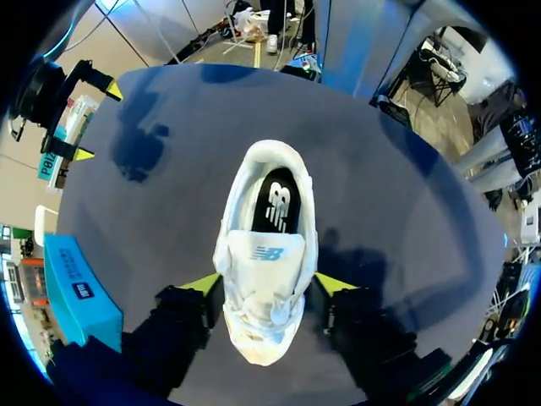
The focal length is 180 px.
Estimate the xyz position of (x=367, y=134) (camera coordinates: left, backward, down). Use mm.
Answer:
(-171, -259, -127)

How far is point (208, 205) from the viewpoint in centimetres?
27.0

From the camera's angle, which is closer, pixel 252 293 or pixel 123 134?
pixel 252 293

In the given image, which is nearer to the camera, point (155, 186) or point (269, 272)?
point (269, 272)

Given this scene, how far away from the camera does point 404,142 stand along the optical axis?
0.249m

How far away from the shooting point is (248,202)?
0.215 metres

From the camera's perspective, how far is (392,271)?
223 millimetres

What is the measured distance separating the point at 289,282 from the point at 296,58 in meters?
1.127

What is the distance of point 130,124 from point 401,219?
638 millimetres

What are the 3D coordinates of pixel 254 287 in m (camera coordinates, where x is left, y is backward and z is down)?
(0.013, -0.146, 0.070)

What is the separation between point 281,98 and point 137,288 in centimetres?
47.2

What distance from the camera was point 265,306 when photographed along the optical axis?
0.145 metres

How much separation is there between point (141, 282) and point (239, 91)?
42.8 cm

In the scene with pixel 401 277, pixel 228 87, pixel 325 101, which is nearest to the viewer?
pixel 401 277

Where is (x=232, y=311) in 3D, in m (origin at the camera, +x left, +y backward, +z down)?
(0.038, -0.158, 0.107)

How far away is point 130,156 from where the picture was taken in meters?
0.311

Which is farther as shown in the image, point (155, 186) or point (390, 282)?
point (155, 186)

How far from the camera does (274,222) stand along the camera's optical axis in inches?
8.35

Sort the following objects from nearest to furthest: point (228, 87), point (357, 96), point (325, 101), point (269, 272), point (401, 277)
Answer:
point (269, 272)
point (401, 277)
point (325, 101)
point (228, 87)
point (357, 96)

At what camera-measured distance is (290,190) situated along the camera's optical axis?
0.209 m

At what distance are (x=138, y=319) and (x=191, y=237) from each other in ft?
0.847

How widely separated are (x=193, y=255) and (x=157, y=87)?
457 mm

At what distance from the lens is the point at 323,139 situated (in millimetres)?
266
